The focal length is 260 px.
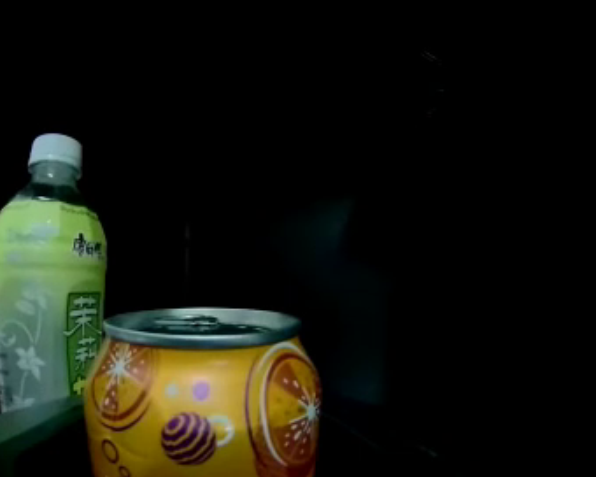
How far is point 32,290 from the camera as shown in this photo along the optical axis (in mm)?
68

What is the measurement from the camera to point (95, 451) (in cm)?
4.3

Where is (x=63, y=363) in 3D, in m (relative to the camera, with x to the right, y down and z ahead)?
(-0.096, 0.054, 0.075)

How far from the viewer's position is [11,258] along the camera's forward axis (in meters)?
0.064

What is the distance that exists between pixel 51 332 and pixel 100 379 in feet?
0.184

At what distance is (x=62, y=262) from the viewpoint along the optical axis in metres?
0.080

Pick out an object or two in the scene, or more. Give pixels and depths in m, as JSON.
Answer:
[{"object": "green tea bottle", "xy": [46, 290], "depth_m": 0.073}, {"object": "orange soda can", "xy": [200, 474], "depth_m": 0.044}]

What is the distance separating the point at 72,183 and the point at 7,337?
0.084 meters

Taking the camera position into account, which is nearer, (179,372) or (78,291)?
(179,372)

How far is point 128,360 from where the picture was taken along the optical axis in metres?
0.049

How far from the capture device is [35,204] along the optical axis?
3.02 inches

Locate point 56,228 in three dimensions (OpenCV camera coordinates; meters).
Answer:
(-0.099, -0.007, 0.080)

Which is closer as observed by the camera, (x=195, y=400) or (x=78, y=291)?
(x=195, y=400)

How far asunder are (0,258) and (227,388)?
108 mm

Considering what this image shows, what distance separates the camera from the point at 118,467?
0.133 ft

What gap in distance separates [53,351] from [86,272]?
39mm

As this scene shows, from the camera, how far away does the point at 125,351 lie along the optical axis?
0.050m
